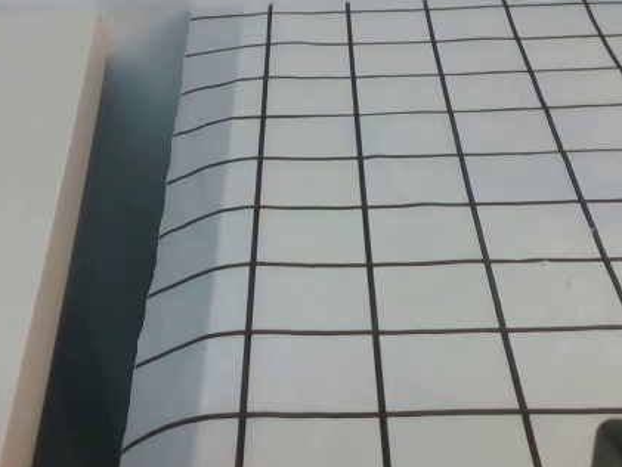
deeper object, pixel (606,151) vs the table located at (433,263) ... pixel (606,151)
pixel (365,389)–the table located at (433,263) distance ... 8.4 cm
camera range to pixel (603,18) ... 60.9 cm
